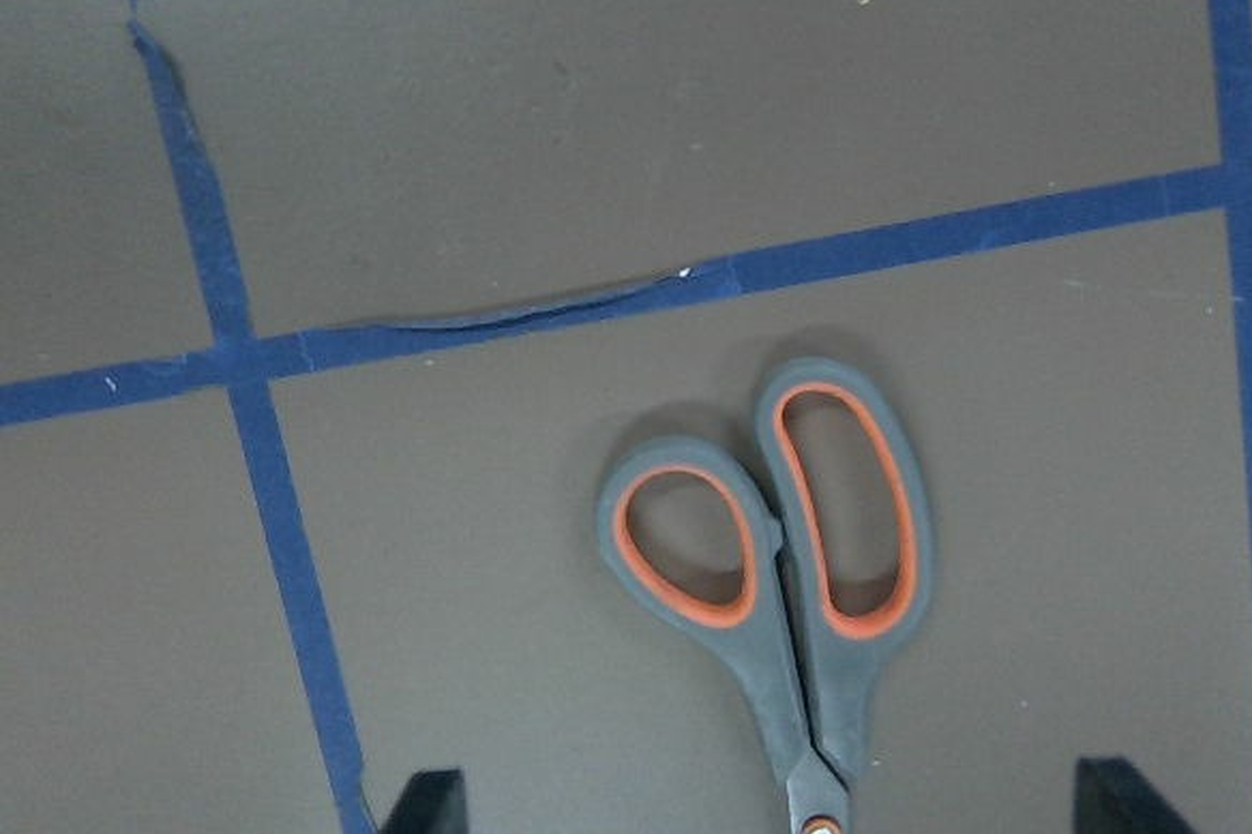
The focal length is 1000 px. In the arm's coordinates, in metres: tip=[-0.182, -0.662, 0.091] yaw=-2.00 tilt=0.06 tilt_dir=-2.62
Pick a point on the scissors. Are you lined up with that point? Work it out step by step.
Scissors: at (798, 659)
Going straight down, the gripper lands at: (727, 623)
Error right in the image ≈ 0.018 m
Error up in the image ≈ -0.013 m
Image right, in the arm's axes = (cos(yaw), sin(yaw)) = (cos(-2.00), sin(-2.00)) = (-0.416, -0.909)
Image up, in the arm's axes = (-sin(yaw), cos(yaw)) = (0.909, -0.416)
Move = error right × image right + error up × image up = 0.018 × (-0.416, -0.909) + (-0.013) × (0.909, -0.416) = (-0.019, -0.011) m
Target = tip + move = (-0.182, -0.662) + (-0.019, -0.011) = (-0.201, -0.673) m
Distance to move = √((-0.019)² + (-0.011)²) = 0.022 m
Lined up (within 0.02 m)? 0.022 ≥ 0.02, so no
